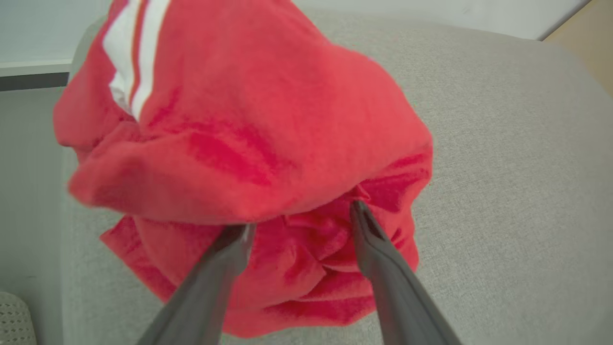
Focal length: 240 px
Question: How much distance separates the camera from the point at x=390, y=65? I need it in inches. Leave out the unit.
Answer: 9.7

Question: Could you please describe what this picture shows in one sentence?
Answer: A crumpled red cloth with white stripes lies on a grey surface, with two dark gripper fingers reaching in from the bottom of the view.

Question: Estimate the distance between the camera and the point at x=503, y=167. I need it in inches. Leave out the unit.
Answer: 8.8

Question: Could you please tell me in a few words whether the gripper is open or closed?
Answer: The gripper is open.

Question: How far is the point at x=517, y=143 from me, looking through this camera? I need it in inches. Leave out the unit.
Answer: 9.5

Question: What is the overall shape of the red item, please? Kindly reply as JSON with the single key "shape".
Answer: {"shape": "irregular, crumpled heap"}

